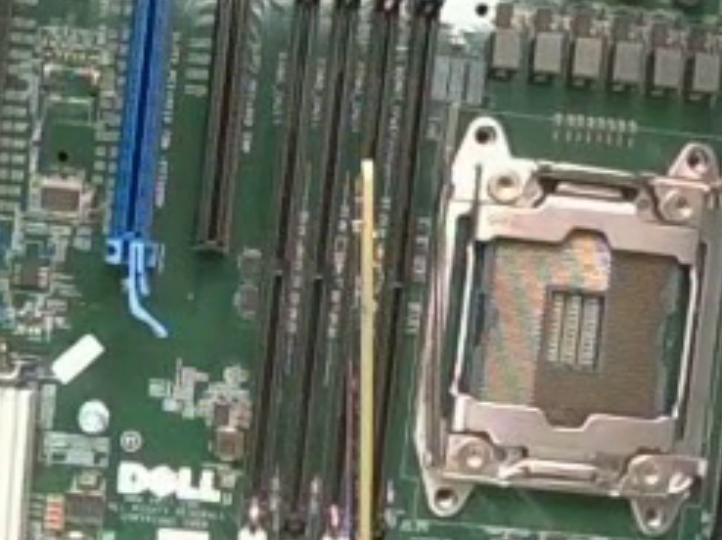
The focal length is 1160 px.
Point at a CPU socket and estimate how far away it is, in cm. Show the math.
Pixel: (579, 277)
Opposite edges: (557, 487), (587, 169)
Apparent size = √((587 − 557)² + (487 − 169)²) = 319 px
True size ≈ 8.3 cm
Depth = focal length × true size ÷ apparent size = 1160 × 8.3 ÷ 319 = 30.2 cm
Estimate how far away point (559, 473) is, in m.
0.300
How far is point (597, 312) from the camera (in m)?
0.301
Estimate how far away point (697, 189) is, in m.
0.300
